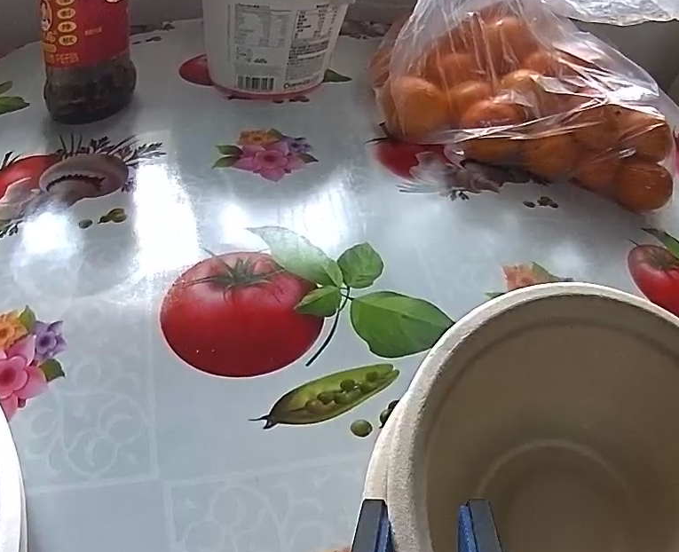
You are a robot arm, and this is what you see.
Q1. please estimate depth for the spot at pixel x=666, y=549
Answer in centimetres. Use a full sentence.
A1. By my estimate, the spot at pixel x=666, y=549 is 13.8 cm from the camera.

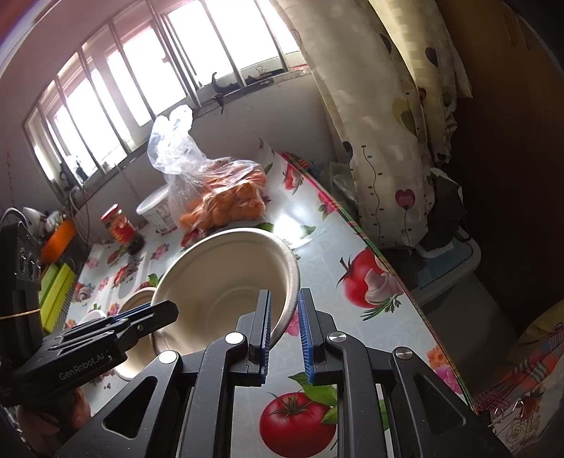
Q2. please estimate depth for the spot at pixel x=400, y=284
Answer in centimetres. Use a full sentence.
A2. By my estimate, the spot at pixel x=400, y=284 is 18.8 cm from the camera.

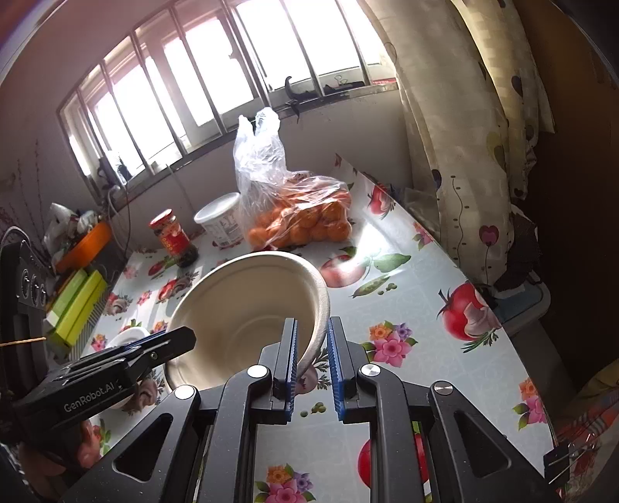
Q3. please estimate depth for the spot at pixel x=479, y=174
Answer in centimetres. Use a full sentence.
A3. By my estimate, the spot at pixel x=479, y=174 is 31.9 cm from the camera.

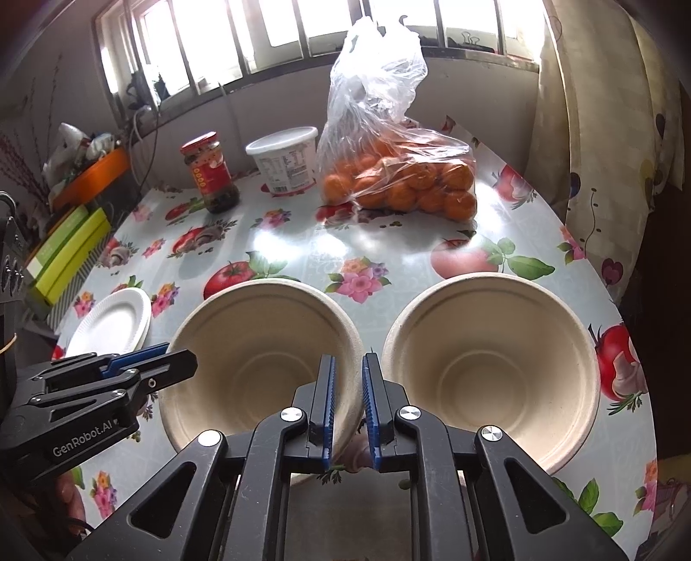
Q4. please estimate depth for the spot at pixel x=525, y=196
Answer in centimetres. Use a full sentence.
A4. By my estimate, the spot at pixel x=525, y=196 is 25.8 cm from the camera.

